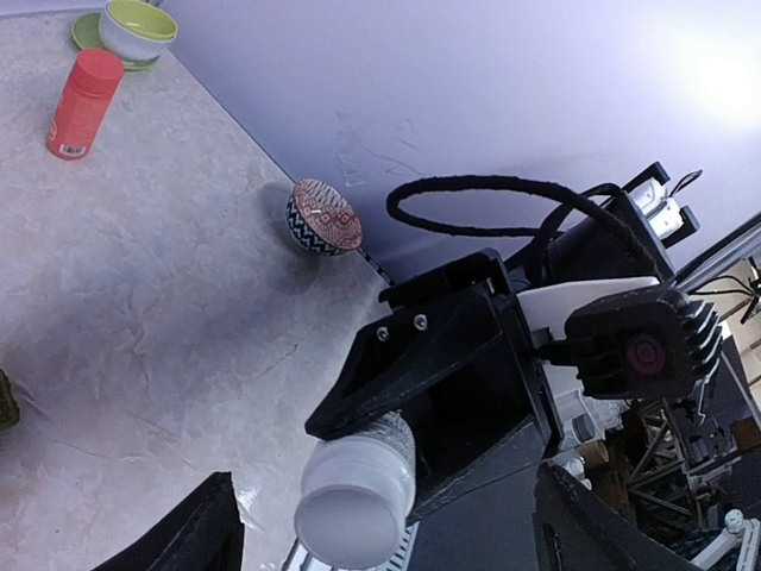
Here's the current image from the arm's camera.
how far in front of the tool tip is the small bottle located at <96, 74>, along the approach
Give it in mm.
271
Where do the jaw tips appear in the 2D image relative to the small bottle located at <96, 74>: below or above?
Below
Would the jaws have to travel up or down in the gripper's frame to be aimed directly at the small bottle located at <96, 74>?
up
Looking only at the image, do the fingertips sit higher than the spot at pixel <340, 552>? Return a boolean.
True
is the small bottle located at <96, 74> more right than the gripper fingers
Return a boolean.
False
